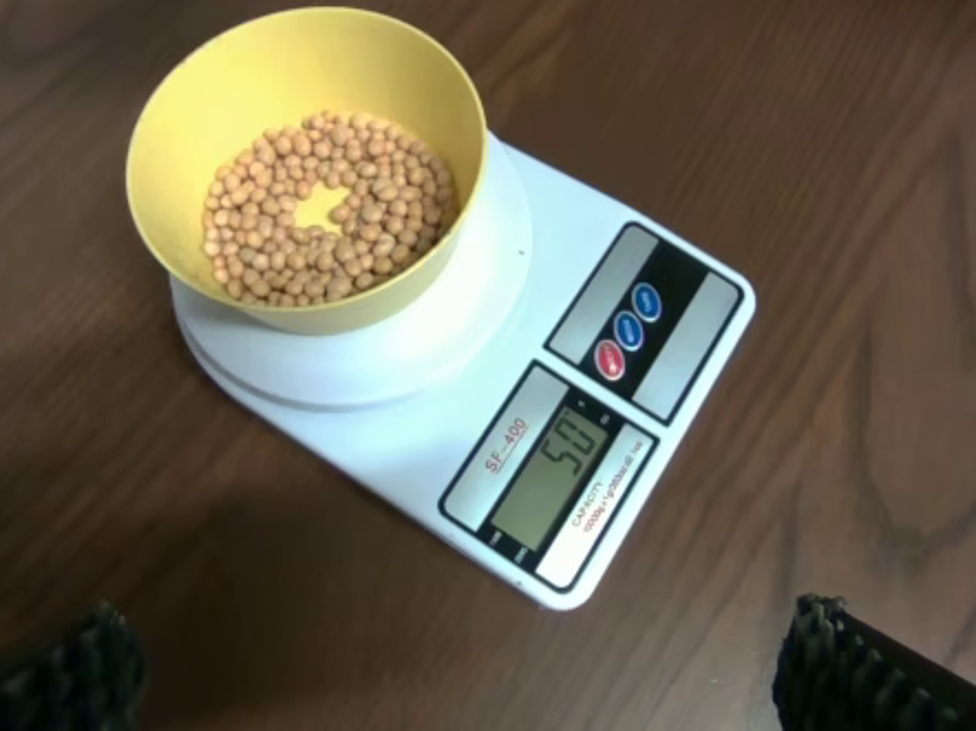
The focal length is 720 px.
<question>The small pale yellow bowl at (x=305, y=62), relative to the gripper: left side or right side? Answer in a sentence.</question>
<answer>With respect to the fingers, the small pale yellow bowl at (x=305, y=62) is located on the left.</answer>
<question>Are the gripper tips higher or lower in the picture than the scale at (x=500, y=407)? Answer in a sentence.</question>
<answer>In the picture, the gripper tips appear lower than the scale at (x=500, y=407).</answer>
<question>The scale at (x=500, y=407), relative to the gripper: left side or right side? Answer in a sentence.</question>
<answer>With respect to the fingers, the scale at (x=500, y=407) is located on the right.</answer>
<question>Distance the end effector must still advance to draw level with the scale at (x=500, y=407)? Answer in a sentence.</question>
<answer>Measured along the approach axis, the fingertips are short of the scale at (x=500, y=407) by 16.5 centimeters.</answer>
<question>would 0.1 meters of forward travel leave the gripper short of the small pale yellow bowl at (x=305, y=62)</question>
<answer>Yes.</answer>
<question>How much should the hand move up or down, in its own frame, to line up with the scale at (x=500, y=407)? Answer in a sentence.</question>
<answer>The gripper's vertical error to the scale at (x=500, y=407), expressed in its own frame, is 4.8 centimeters down.</answer>
